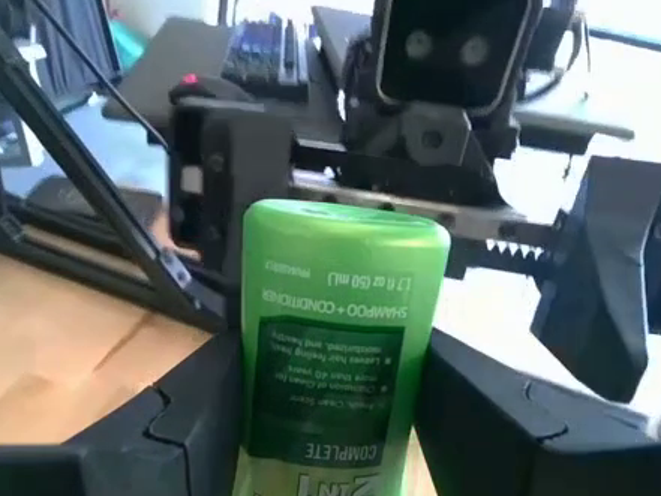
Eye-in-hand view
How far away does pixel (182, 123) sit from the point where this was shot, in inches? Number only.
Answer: 6.0
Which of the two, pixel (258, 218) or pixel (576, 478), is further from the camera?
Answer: pixel (258, 218)
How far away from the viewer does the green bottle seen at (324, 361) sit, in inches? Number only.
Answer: 3.3
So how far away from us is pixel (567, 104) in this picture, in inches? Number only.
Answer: 30.3
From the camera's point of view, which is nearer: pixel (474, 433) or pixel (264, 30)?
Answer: pixel (474, 433)
